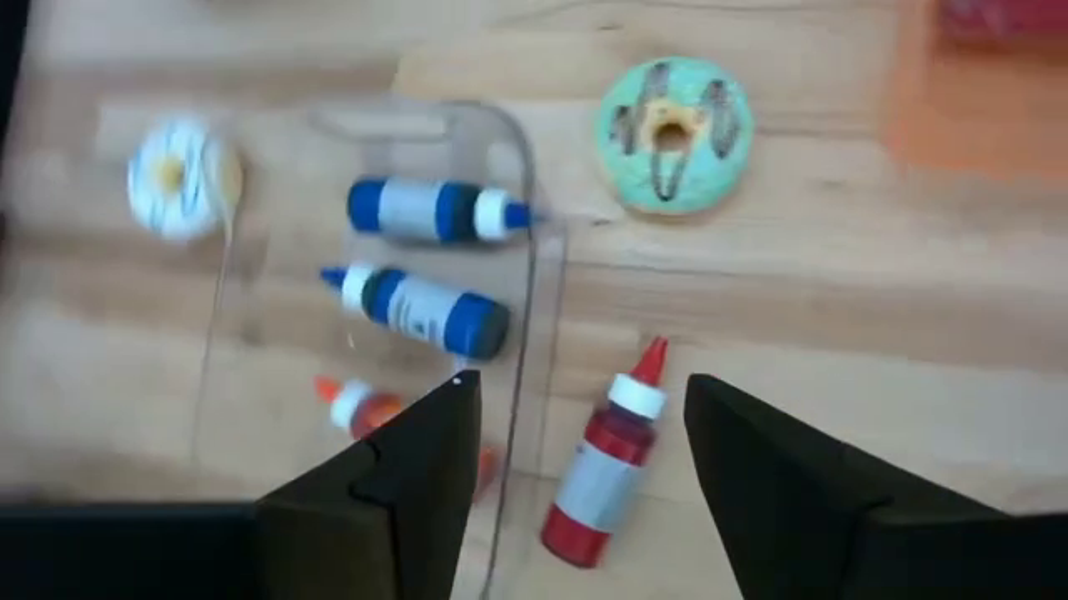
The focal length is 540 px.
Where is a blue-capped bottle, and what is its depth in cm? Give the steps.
Position in the image: (409, 209)
Endpoints: (437, 242), (442, 182)
Apparent span = sqrt((442 - 437)**2 + (242 - 182)**2) = 60 px
True span ~ 3.4 cm
Depth = focal length * true span / apparent span = 540 * 3.4 / 60 = 30.6 cm
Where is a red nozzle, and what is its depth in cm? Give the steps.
Position in the image: (646, 372)
Endpoints: (643, 382), (655, 338)
Apparent span = sqrt((655 - 643)**2 + (382 - 338)**2) = 46 px
True span ~ 2.4 cm
Depth = focal length * true span / apparent span = 540 * 2.4 / 46 = 28.2 cm
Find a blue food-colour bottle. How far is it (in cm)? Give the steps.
Position in the image: (451, 317)
Endpoints: (403, 333), (421, 279)
Apparent span = sqrt((421 - 403)**2 + (333 - 279)**2) = 57 px
True span ~ 3.2 cm
Depth = focal length * true span / apparent span = 540 * 3.2 / 57 = 30.3 cm
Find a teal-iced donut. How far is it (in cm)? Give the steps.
Position in the image: (676, 125)
Endpoints: (675, 57), (675, 214)
Apparent span = 214 - 57 = 157 px
True span ~ 8.2 cm
Depth = focal length * true span / apparent span = 540 * 8.2 / 157 = 28.2 cm
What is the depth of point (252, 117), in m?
0.393
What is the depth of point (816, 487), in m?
0.063
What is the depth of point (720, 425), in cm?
8.8
